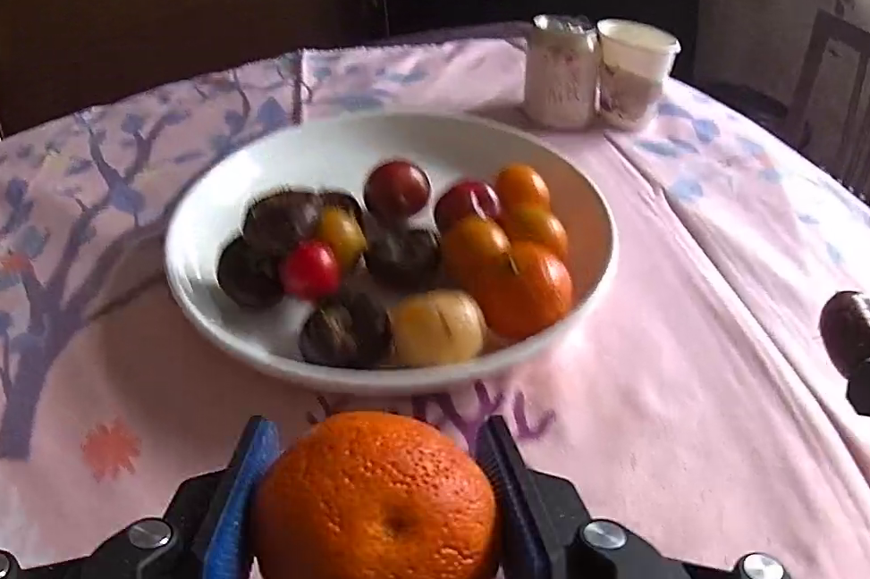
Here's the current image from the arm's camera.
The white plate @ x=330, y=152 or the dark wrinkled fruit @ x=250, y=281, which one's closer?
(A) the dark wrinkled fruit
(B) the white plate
(A) the dark wrinkled fruit
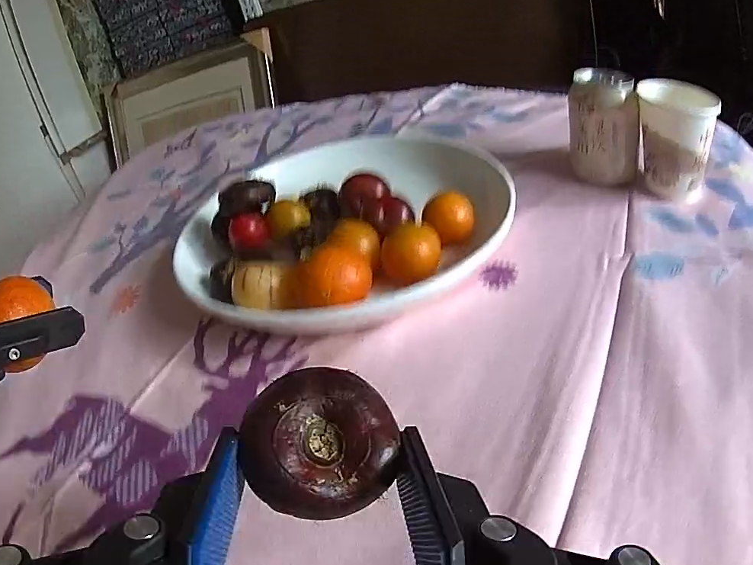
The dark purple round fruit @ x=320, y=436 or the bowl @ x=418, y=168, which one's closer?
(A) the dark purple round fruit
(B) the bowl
(A) the dark purple round fruit
